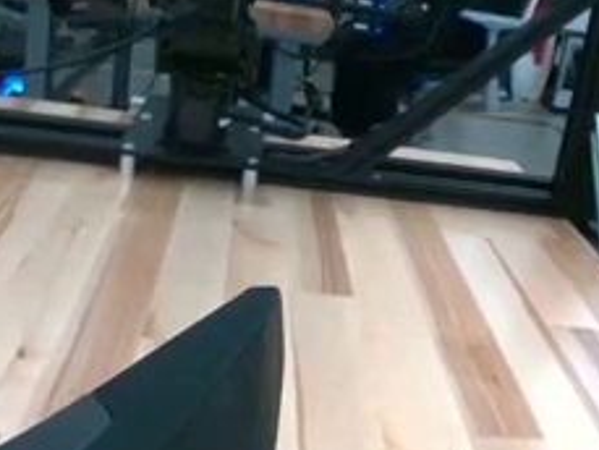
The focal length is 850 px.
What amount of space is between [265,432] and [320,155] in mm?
688

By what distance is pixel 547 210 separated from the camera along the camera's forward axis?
0.79 metres

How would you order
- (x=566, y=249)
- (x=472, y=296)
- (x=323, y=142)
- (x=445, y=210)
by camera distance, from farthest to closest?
1. (x=323, y=142)
2. (x=445, y=210)
3. (x=566, y=249)
4. (x=472, y=296)

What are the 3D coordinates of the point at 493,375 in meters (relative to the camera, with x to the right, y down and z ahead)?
(0.117, 0.090, 0.507)

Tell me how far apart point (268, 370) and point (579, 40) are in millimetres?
764

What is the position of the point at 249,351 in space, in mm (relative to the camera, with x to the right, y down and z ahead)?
(-5, 13, 88)

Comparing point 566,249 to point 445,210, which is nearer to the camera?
point 566,249

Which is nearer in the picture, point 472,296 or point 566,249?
point 472,296

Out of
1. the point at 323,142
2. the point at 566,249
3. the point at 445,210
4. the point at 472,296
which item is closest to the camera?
the point at 472,296

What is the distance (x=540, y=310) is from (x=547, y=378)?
99 mm

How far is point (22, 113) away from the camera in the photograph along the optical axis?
77.1 centimetres

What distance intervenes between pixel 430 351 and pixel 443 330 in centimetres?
3.2

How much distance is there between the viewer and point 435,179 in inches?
30.86

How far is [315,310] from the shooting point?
55.9 cm

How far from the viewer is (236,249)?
24.93 inches

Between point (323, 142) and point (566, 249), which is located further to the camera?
point (323, 142)

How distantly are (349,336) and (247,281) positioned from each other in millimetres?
90

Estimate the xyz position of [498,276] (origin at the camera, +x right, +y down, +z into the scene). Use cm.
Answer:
(15.5, 3.9, 64.9)

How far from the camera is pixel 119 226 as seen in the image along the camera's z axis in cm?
64.3

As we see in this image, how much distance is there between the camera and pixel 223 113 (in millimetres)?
729

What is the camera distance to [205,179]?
76.5 centimetres

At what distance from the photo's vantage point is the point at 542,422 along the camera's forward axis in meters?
0.47

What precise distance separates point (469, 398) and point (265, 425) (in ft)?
1.33
